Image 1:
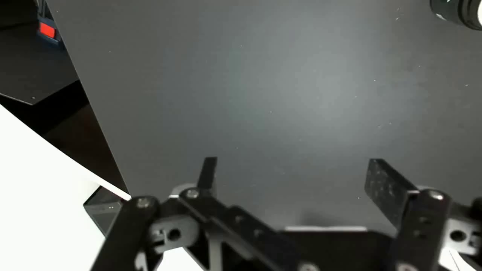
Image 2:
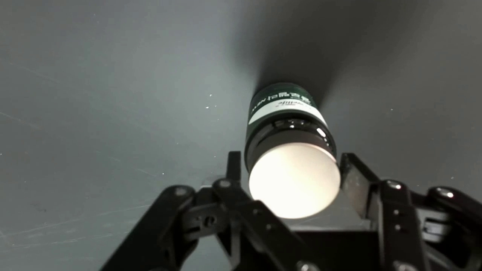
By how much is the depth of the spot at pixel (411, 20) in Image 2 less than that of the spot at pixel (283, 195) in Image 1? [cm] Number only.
40.0
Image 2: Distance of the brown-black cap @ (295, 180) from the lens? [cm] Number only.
16.4
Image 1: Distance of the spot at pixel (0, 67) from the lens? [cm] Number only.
96.8
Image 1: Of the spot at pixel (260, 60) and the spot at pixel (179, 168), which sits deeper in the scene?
spot at pixel (179, 168)
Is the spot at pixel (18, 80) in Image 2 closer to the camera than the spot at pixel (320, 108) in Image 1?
Yes.
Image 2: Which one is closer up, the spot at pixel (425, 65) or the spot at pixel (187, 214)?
spot at pixel (187, 214)
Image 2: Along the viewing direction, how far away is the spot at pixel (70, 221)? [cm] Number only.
35.0
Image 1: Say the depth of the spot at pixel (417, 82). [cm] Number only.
45.1
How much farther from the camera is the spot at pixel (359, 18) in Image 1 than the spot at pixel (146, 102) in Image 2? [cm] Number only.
14.4
